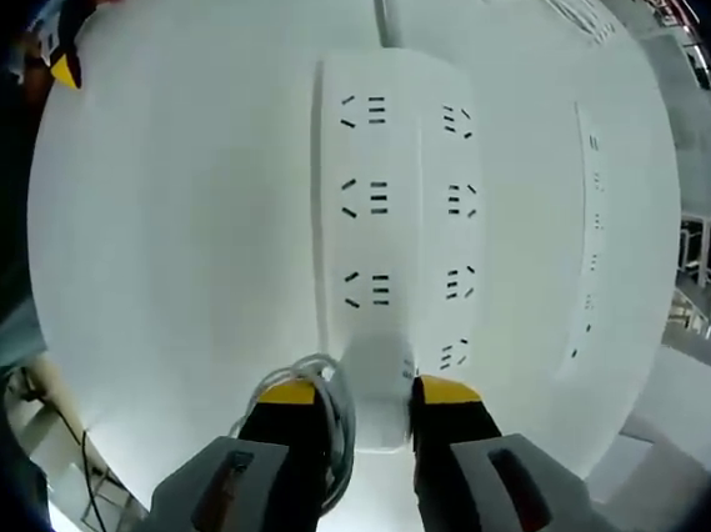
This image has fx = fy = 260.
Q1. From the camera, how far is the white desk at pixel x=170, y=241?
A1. The white desk at pixel x=170, y=241 sits about 5 inches away.

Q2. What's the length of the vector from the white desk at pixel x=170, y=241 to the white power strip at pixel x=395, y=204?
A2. Looks like 5 inches.

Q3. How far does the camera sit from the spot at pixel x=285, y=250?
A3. Roughly 6 inches from the viewpoint.

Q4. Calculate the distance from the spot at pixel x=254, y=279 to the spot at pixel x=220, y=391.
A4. The distance is about 4 inches.

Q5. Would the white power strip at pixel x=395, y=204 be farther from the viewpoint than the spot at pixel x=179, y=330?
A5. No.

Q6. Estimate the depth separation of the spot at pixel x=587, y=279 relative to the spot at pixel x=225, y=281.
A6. It's 2 inches farther away.

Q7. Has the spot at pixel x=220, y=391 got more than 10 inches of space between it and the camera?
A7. No.

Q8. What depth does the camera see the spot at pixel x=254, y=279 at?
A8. Around 6 inches.

